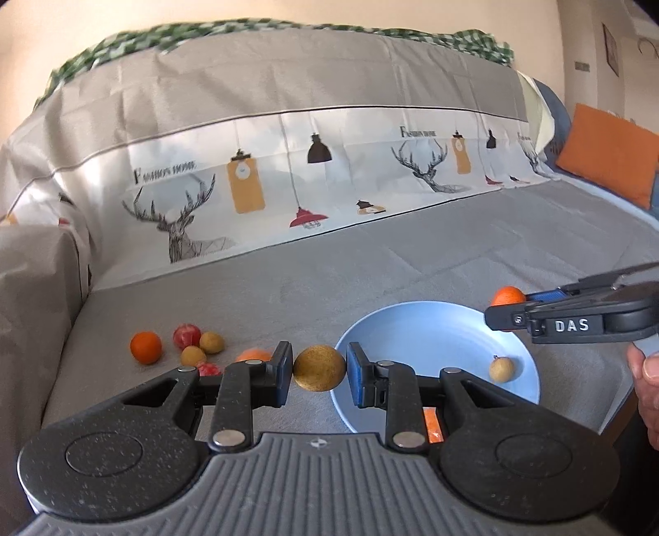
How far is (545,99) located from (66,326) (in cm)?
171.0

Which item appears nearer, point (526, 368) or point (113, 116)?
point (526, 368)

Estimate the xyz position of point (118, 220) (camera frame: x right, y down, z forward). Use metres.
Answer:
(-0.396, -0.106, 0.498)

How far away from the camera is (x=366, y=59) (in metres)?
0.620

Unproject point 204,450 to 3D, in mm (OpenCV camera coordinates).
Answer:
(-26, 39, 56)

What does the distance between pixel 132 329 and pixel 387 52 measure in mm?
837

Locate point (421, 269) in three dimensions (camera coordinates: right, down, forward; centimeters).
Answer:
(15.1, -0.8, 44.5)

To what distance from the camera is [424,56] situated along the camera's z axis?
682 mm

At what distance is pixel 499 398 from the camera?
0.235 ft

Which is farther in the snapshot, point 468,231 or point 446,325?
point 468,231

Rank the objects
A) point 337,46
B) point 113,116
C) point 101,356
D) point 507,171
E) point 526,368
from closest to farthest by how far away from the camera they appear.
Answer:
point 526,368, point 101,356, point 113,116, point 337,46, point 507,171

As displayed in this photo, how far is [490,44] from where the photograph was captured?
823 millimetres

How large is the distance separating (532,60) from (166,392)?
5.672ft

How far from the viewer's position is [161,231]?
0.538m

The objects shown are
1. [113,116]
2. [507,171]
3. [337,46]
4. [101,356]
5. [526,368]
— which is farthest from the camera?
[507,171]

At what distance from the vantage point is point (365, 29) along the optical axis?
27.15 inches

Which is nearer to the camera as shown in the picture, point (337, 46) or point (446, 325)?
point (446, 325)

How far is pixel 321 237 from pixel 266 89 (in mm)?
343

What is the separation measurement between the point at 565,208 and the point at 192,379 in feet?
3.090

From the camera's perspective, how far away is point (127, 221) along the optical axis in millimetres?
509

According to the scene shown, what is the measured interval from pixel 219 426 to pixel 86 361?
0.354 m

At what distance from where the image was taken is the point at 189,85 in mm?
488

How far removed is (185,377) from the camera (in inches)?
3.43
